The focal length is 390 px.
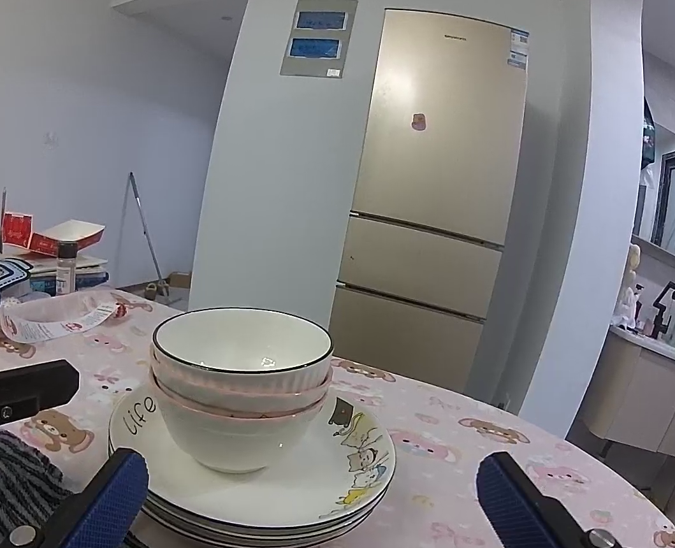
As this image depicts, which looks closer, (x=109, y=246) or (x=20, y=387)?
(x=20, y=387)

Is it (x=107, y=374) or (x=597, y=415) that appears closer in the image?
(x=107, y=374)

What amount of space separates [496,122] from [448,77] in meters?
0.219

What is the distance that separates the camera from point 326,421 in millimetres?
322

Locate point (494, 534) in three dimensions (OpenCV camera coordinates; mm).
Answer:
(130, 197, 239)

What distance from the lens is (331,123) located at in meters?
1.829

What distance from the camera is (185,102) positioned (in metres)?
3.252

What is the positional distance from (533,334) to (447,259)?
0.535m

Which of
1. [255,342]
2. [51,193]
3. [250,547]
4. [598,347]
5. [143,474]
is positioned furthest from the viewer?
[51,193]

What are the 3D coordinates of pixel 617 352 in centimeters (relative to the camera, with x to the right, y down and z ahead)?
(109.3, 24.9, 121.4)

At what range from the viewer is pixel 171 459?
0.232m

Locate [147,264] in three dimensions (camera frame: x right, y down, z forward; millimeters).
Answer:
(-1728, -137, 3302)

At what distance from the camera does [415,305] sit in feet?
4.229

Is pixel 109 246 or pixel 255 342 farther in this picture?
pixel 109 246

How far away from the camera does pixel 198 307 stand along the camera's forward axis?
2109 mm

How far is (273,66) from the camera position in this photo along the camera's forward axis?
6.097 ft

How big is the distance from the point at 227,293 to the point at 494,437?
182.2 cm

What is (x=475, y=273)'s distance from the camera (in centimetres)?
123.3

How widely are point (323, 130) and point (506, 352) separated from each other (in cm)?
137.8

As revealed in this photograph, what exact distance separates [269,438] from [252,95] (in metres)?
2.038

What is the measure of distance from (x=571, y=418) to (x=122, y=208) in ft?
10.895

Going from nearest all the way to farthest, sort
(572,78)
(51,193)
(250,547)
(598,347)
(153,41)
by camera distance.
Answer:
(250,547), (598,347), (572,78), (51,193), (153,41)

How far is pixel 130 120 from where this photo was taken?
270.3 cm
